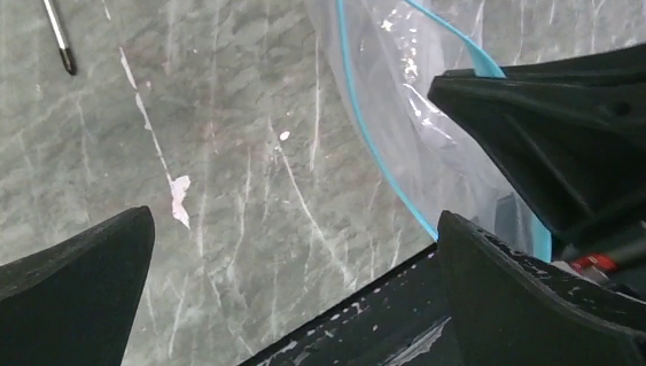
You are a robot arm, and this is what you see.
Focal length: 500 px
| far object the spot at pixel (194,199) vs the spot at pixel (2,163) | The spot at pixel (194,199). |
| closer to camera (the spot at pixel (127,53) vs the spot at pixel (580,333)) | The spot at pixel (580,333). |
| estimated depth of the spot at pixel (617,311) | 3.1 in. |
| depth reading for the spot at pixel (489,145) | 8.1 in. |
